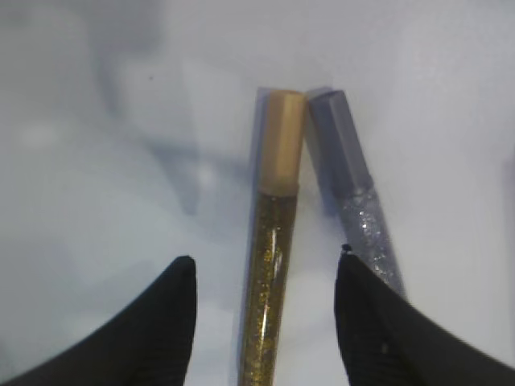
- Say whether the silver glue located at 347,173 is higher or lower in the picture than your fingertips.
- higher
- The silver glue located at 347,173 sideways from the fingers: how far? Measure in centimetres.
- 2.6 cm right
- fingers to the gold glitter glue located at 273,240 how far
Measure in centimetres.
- roughly 1.6 cm
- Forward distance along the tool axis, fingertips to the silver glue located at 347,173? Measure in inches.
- roughly 0.7 in
